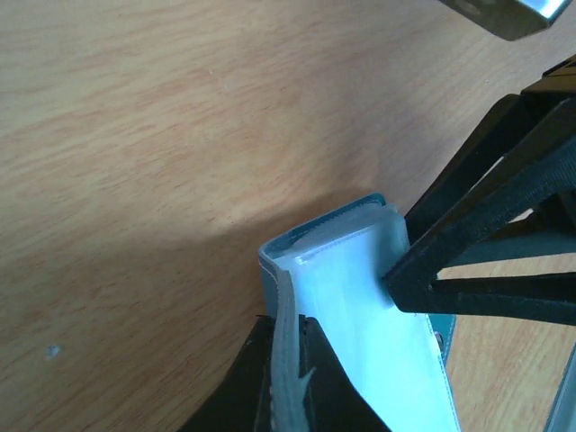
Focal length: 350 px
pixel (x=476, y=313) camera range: 4.5 inches
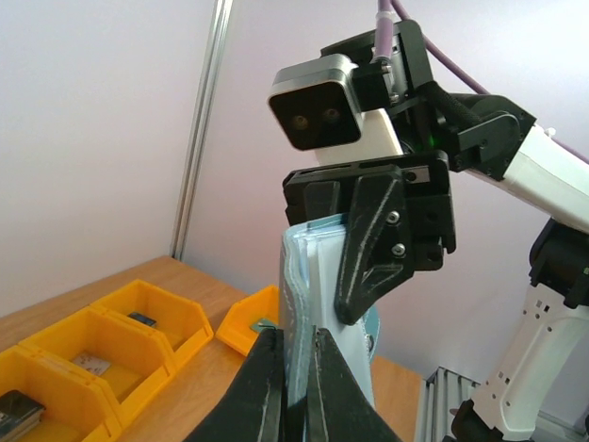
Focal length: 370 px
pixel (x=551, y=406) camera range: 29.1 inches
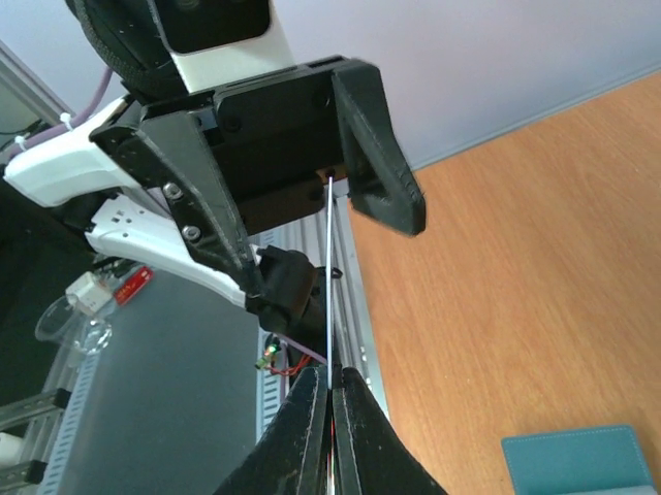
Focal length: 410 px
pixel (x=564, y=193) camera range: 21.1 inches
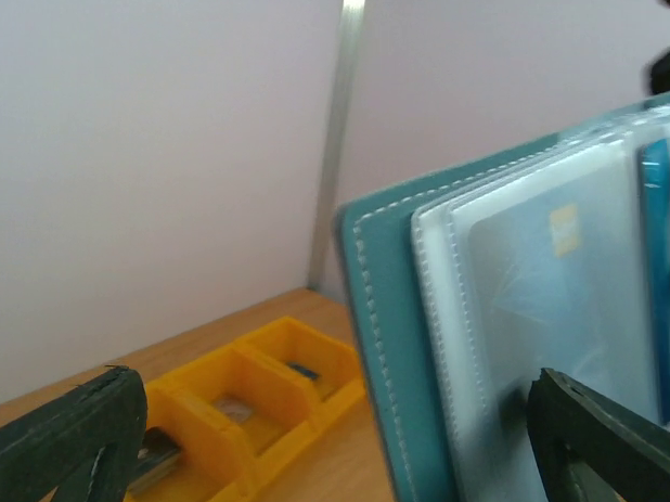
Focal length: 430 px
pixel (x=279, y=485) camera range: 19.5 inches
